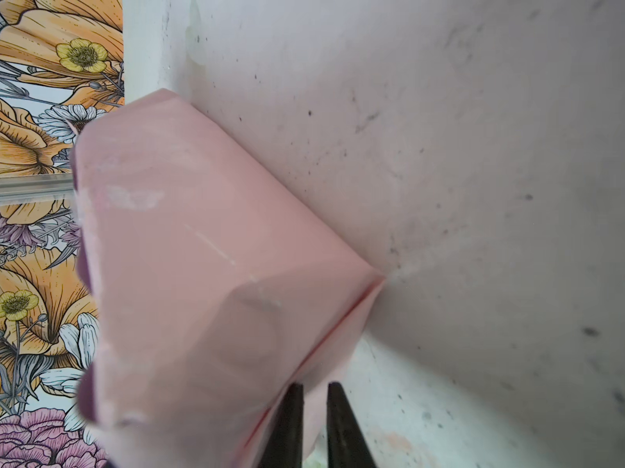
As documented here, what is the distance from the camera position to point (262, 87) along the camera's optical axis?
128 mm

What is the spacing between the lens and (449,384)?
0.082 m

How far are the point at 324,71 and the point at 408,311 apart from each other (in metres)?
0.085

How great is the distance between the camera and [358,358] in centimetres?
11.4

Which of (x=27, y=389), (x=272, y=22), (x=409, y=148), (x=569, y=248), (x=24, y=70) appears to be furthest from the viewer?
(x=27, y=389)

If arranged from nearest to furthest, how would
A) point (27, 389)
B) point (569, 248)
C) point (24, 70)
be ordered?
point (569, 248) → point (24, 70) → point (27, 389)

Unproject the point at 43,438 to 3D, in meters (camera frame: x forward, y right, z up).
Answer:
(0.507, -0.538, -0.383)

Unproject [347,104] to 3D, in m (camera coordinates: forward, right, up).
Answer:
(0.092, 0.012, 0.041)

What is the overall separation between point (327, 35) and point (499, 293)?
0.093 metres

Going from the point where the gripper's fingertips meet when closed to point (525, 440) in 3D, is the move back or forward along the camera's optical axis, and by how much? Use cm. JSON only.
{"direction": "back", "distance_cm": 2.4}

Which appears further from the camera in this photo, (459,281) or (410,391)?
(410,391)

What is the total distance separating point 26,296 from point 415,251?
80.1 centimetres

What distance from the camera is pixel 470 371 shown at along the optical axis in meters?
0.076

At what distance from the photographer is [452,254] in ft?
0.241

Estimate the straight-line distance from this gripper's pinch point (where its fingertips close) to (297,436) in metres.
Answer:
0.028

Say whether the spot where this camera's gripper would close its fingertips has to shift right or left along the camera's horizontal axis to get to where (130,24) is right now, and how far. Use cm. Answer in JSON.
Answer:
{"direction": "left", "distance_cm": 19.6}

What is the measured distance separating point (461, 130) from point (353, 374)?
102 mm

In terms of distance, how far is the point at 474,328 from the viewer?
73 mm

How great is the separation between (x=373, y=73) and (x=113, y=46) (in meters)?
0.485

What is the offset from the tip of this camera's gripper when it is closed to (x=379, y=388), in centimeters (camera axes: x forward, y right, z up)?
(1.6, 2.8, -0.6)

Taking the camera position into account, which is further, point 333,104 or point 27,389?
point 27,389

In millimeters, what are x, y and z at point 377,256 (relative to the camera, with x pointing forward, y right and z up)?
(94, 24, -8)

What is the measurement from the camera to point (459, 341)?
3.01 inches

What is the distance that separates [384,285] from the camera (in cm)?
9.5

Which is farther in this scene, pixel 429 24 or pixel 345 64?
pixel 345 64

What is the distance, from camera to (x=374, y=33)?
7.9 cm

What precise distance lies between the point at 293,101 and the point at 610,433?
5.15 inches
